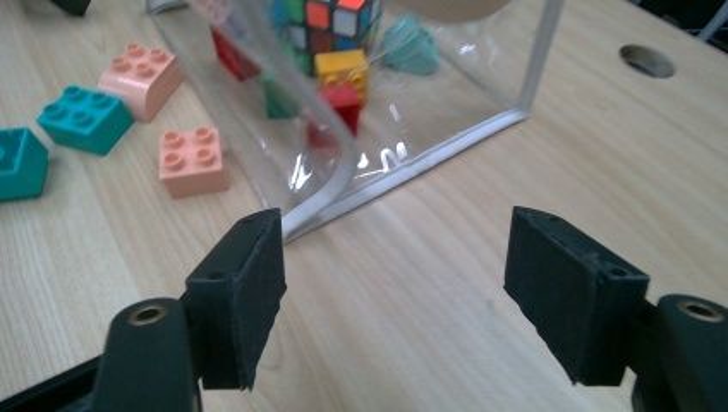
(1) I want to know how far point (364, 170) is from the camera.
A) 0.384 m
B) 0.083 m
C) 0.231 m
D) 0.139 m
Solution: C
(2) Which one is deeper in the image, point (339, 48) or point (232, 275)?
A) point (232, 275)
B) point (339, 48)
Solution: B
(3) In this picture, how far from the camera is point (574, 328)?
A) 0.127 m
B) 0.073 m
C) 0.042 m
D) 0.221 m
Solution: B
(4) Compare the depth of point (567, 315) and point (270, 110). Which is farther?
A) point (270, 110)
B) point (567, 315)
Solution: A
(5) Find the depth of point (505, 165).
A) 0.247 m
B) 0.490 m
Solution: A
